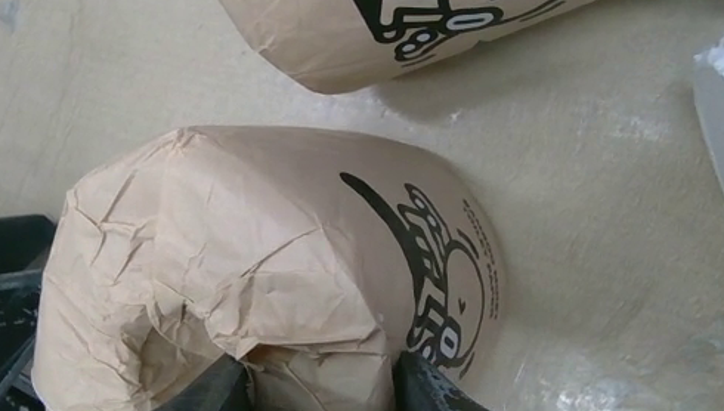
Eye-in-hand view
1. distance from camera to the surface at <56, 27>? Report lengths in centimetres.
31.0 centimetres
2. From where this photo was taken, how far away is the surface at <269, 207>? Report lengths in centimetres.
12.9 centimetres
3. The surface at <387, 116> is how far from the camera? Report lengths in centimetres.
24.5 centimetres
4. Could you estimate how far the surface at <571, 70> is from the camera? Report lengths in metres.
0.218 metres
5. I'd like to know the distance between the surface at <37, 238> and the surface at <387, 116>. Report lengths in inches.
7.4 inches
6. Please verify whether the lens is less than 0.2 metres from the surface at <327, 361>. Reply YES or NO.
YES
